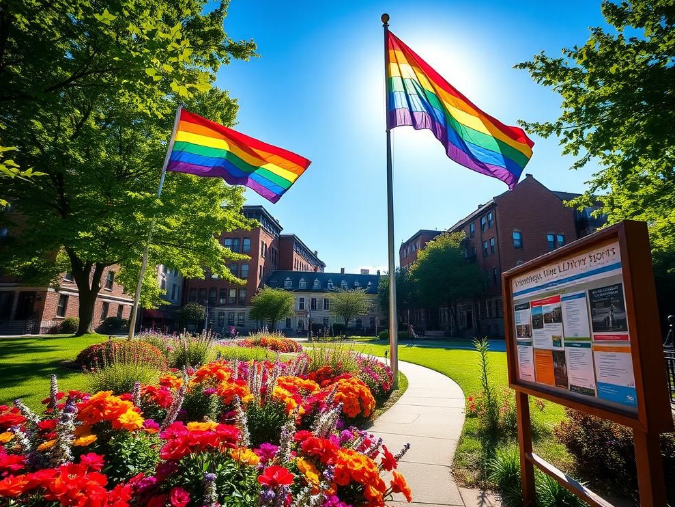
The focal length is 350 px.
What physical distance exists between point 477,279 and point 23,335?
149ft

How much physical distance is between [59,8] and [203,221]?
31.6ft

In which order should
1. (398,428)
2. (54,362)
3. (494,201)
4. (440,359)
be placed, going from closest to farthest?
(398,428), (54,362), (440,359), (494,201)

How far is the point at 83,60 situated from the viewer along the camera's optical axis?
8538 millimetres

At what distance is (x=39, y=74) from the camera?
9.67 meters

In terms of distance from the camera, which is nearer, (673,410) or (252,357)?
(673,410)

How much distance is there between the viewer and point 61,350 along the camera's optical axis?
13.8 m

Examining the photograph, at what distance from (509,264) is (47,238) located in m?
41.1

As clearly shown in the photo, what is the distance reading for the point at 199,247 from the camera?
17.2m

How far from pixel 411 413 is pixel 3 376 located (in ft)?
34.0

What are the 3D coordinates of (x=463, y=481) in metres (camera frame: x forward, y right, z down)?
(3.89, 1.43, 2.58)

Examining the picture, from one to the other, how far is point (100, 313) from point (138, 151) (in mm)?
29430

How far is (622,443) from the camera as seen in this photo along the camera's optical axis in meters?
3.75

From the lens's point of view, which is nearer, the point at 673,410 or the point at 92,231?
the point at 673,410

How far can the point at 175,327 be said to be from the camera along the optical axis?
4816 cm

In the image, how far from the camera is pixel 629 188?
34.0 feet

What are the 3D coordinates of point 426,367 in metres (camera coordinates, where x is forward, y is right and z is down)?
(14.01, 3.62, 4.65)

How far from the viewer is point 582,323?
2574 mm

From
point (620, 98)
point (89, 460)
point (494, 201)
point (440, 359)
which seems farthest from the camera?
point (494, 201)

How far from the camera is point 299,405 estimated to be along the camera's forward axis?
159 inches

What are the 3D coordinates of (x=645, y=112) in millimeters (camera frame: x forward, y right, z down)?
(8097, 7297, -3340)

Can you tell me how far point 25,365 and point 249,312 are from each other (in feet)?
119
